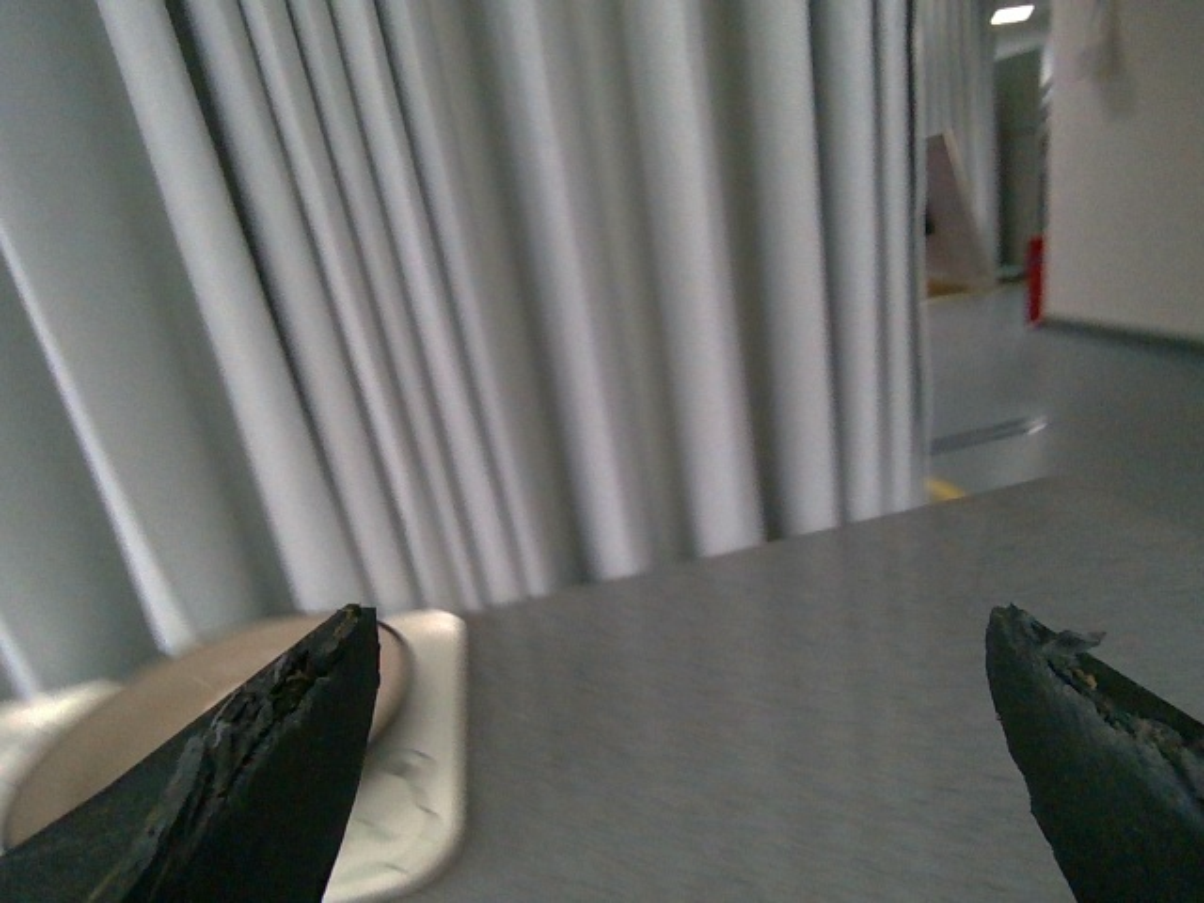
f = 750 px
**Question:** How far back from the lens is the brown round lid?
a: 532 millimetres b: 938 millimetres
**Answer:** a

